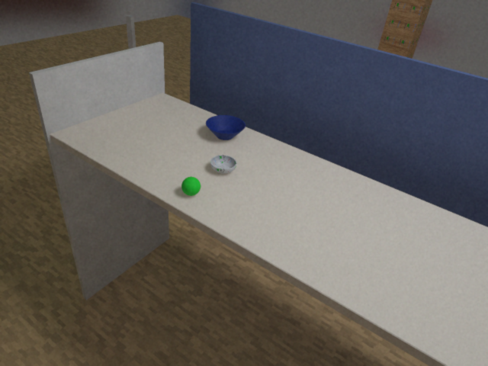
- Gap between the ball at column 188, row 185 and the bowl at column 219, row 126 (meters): 0.28
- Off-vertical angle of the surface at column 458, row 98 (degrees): 0
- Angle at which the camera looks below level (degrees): 36
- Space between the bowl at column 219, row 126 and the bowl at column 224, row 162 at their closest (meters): 0.11
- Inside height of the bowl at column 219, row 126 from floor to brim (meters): 0.05
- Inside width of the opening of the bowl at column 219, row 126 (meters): 0.14
